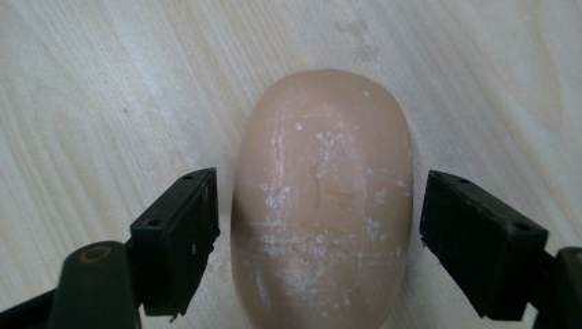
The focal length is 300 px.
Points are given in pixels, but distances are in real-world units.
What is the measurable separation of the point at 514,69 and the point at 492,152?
3.3 centimetres

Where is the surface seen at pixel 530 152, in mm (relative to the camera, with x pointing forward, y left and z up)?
(114, -92, 4)

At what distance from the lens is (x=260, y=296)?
7.5 cm

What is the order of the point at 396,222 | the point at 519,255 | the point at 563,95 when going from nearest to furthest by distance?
the point at 519,255 → the point at 396,222 → the point at 563,95

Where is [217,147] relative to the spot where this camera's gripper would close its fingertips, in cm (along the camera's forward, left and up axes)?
(0.2, 3.7, 1.3)

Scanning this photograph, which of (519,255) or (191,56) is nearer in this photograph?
(519,255)

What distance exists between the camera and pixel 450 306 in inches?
4.56

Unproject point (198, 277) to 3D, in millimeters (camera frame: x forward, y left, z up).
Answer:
(79, 24, -30)

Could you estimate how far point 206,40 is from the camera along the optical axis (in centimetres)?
11.4

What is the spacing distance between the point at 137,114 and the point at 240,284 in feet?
0.25

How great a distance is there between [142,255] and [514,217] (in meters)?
0.08

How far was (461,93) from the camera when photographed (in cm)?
11.4

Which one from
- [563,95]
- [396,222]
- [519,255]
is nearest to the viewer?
[519,255]

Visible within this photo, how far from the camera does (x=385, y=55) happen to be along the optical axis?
4.49 inches

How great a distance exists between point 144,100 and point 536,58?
151mm

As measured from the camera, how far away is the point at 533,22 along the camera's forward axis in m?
0.11

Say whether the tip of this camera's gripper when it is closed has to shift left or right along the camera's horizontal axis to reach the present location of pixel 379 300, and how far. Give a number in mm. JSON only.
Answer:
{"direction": "right", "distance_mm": 17}

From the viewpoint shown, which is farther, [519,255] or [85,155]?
[85,155]

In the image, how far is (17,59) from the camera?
114 mm

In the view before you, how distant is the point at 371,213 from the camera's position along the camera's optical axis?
0.283 ft

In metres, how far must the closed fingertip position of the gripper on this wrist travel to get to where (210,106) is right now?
0.05

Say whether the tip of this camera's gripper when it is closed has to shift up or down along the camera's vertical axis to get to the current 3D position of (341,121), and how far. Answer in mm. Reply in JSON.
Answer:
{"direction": "up", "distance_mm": 19}

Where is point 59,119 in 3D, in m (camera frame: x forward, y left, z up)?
(0.114, 0.089, 0.017)

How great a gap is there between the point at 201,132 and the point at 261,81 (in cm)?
3.0

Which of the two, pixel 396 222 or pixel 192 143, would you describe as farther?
pixel 192 143

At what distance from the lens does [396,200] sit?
8.6 centimetres

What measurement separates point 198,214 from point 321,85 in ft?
0.17
